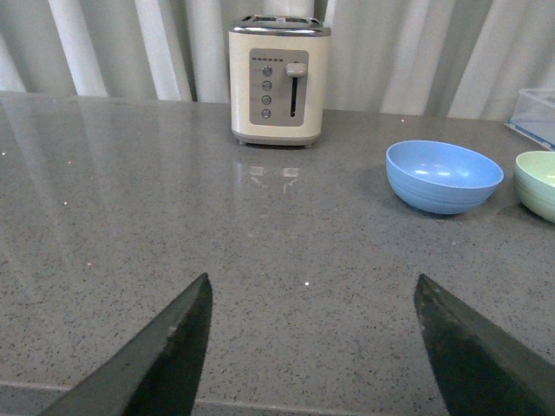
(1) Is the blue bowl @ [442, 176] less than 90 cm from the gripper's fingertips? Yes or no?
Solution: yes
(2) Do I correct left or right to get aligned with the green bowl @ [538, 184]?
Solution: right
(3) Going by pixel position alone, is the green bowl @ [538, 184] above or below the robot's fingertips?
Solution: above
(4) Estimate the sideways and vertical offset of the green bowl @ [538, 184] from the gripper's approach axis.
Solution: right 28.5 cm, down 9.5 cm
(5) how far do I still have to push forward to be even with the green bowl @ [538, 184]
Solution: approx. 27.3 cm
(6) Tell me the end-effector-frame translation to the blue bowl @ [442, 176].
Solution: right 21.8 cm, down 12.3 cm, forward 35.6 cm
